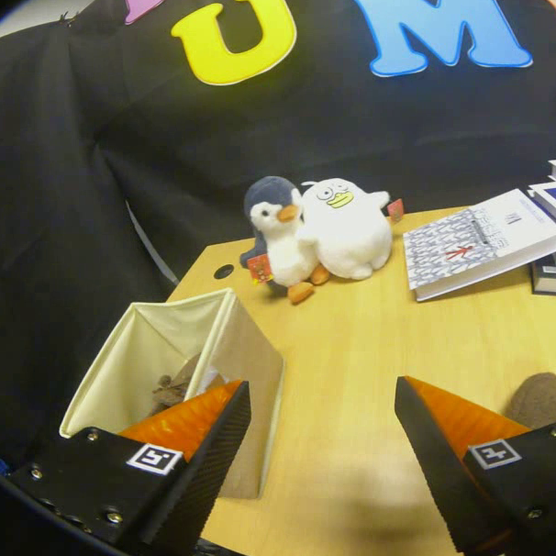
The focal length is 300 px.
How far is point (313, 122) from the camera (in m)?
0.574
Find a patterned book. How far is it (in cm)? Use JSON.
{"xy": [479, 243], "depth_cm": 41.4}
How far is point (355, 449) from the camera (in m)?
0.290
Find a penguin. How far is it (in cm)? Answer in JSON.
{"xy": [271, 197], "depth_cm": 46.1}
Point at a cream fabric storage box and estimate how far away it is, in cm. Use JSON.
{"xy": [201, 326], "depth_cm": 38.0}
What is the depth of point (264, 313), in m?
0.536
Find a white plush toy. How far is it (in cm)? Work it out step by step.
Location: (348, 229)
Opposite edges: (305, 224), (391, 233)
Size in the image = √((391 − 305)² + (233 − 224)²) = 86 px
True size ≈ 14.8 cm
Depth = focal length × true size ÷ size in the image = 300 × 14.8 ÷ 86 = 51.6 cm
